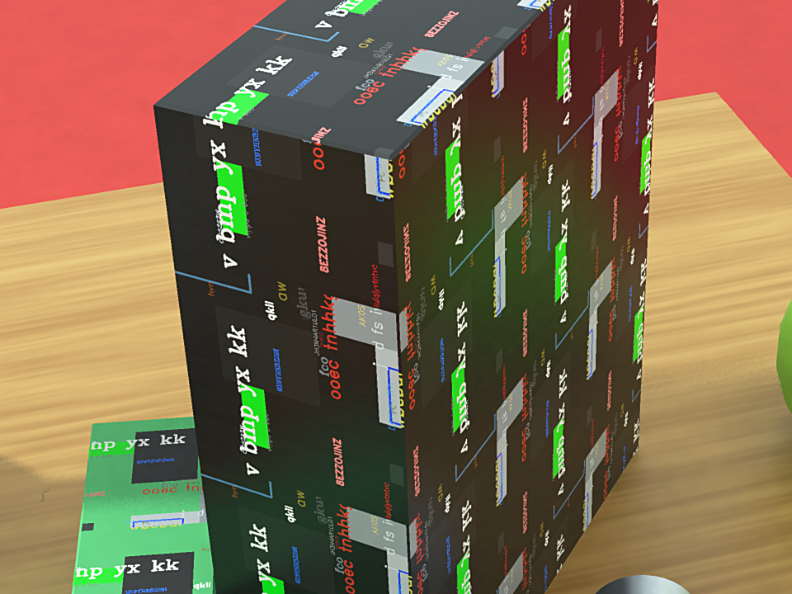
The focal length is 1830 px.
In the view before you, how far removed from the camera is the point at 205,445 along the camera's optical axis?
479 millimetres

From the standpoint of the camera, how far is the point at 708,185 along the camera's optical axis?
0.772 m

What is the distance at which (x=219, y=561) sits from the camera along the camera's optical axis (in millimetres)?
503

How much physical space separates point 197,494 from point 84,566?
42 millimetres

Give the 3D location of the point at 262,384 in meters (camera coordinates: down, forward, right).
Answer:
(0.022, 0.456, -0.033)

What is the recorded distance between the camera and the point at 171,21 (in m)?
2.536

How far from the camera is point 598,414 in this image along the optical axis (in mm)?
579

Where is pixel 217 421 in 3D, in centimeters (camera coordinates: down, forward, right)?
(3.2, 47.2, -4.6)

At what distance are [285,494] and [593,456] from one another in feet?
0.472

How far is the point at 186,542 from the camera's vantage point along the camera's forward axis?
1.738 feet

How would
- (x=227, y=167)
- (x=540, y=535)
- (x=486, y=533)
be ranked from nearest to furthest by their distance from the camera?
(x=227, y=167) < (x=486, y=533) < (x=540, y=535)

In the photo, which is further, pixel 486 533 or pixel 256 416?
pixel 486 533

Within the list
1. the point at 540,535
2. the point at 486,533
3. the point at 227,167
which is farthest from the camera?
the point at 540,535

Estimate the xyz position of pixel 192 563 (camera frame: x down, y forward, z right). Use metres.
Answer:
(0.076, 0.522, -0.058)

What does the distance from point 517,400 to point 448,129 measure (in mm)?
112

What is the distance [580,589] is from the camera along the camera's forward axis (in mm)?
575

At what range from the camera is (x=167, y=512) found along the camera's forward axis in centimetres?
54.1

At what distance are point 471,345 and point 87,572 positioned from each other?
0.137 metres

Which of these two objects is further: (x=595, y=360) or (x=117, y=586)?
(x=595, y=360)

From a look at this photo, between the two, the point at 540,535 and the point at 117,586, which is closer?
the point at 117,586

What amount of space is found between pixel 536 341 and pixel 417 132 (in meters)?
0.119

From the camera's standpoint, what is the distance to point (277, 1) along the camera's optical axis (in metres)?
2.577

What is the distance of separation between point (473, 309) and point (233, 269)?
0.064 metres
